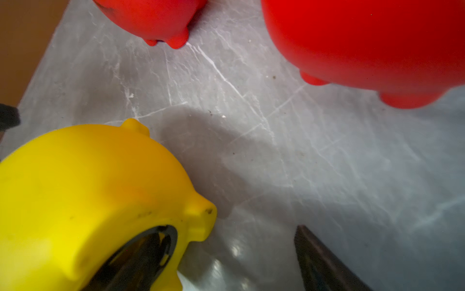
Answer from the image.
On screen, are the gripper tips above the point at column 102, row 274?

Yes.

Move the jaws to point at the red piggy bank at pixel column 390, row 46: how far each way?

You'd go 52mm to the right and 90mm up.

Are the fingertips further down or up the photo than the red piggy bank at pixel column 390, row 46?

The fingertips are further down in the photo.

